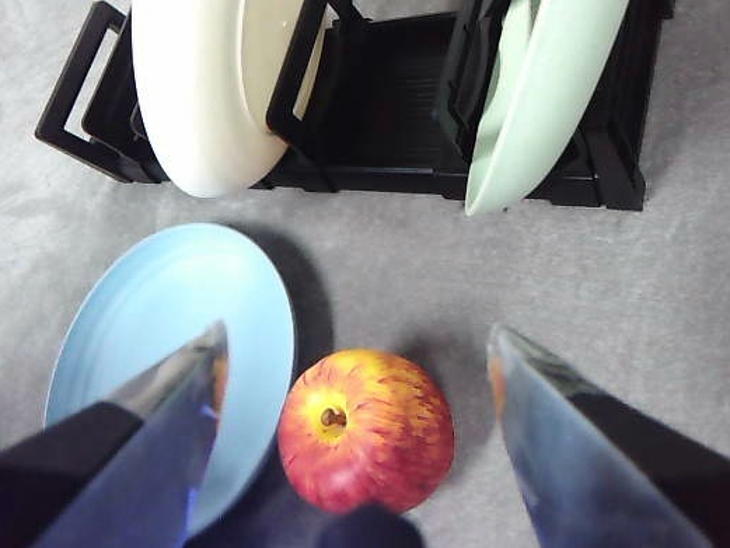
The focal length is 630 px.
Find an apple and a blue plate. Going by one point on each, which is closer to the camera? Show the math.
Apple: at (367, 422), depth ~ 25.1 cm
Blue plate: at (192, 275), depth ~ 43.0 cm
Comparison: 25.1 < 43.0
Closer to the camera: apple
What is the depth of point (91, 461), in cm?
7.9
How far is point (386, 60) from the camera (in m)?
0.406
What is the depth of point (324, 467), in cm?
25.4
